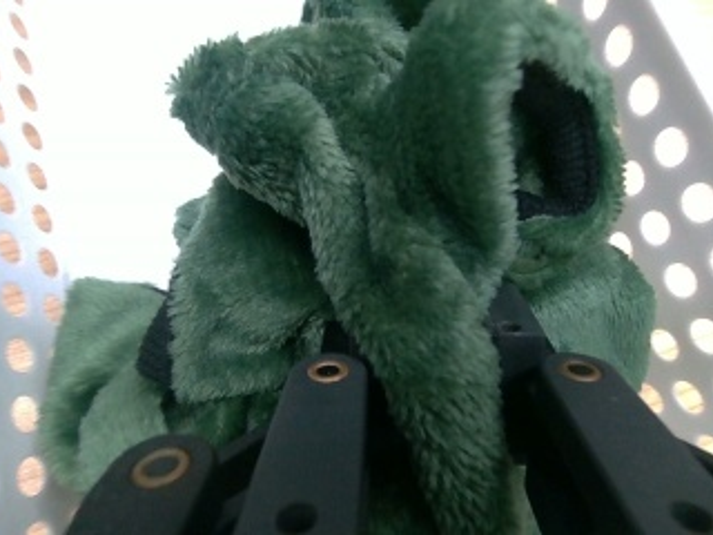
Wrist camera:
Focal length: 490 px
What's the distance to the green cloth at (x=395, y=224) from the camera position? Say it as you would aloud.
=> eight centimetres
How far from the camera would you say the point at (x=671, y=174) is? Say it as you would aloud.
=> eleven centimetres
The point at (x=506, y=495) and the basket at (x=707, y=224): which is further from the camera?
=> the basket at (x=707, y=224)
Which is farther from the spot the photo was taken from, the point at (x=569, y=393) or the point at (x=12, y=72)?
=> the point at (x=12, y=72)
